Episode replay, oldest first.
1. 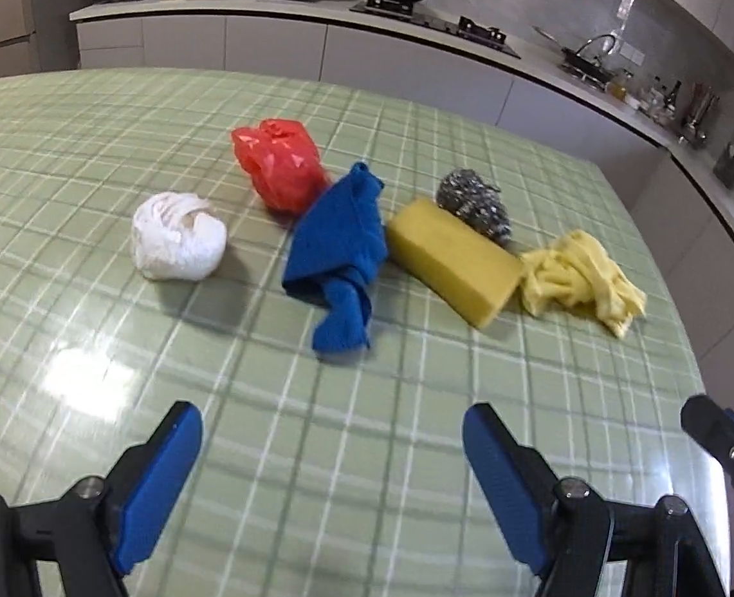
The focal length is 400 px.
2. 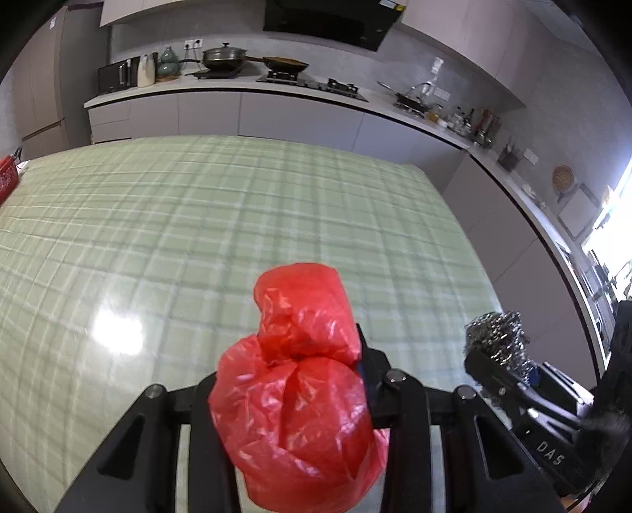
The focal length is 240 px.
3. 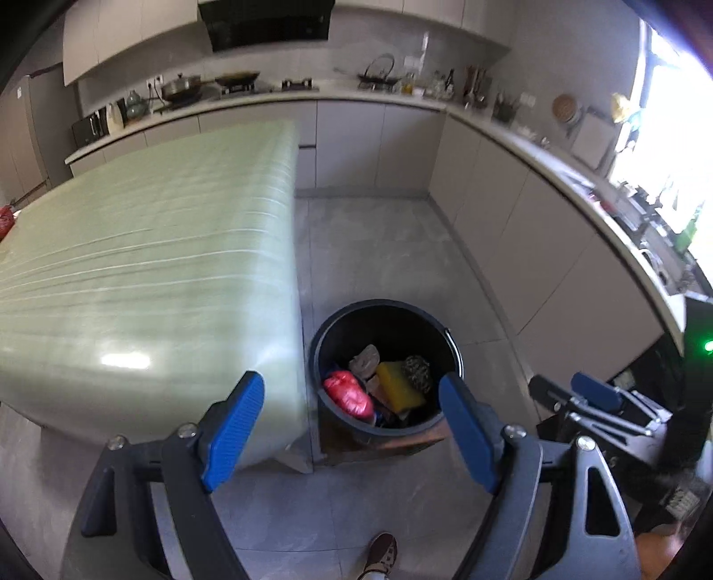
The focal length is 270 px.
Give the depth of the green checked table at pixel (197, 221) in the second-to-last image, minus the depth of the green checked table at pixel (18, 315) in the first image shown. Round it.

7 cm

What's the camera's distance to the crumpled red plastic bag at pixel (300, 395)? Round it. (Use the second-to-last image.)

7 cm

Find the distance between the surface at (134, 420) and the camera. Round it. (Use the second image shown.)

5 cm

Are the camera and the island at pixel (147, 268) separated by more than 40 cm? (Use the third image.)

no

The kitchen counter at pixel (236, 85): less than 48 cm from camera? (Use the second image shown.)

no

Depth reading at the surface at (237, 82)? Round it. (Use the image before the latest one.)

109 cm

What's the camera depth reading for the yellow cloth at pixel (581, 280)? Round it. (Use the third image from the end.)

28 cm

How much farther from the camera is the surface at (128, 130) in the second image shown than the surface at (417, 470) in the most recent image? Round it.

33 cm

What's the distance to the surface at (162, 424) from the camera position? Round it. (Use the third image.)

16 cm

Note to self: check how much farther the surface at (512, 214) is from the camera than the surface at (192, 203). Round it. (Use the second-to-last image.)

74 cm

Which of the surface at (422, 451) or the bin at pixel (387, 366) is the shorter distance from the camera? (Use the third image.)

the bin at pixel (387, 366)

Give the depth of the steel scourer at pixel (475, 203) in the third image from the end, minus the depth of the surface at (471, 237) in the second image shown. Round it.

-109 cm

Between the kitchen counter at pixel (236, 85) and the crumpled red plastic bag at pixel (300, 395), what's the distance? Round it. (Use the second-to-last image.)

161 cm

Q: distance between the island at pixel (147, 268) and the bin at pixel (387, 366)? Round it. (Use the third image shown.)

43 cm

